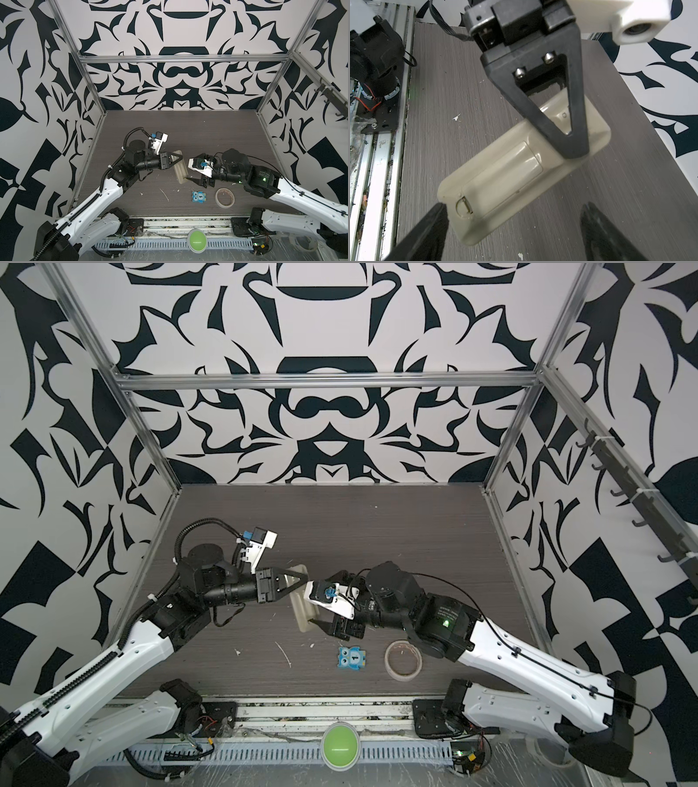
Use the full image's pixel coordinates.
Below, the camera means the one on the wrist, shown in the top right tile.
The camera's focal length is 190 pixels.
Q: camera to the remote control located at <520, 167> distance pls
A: around 13 cm
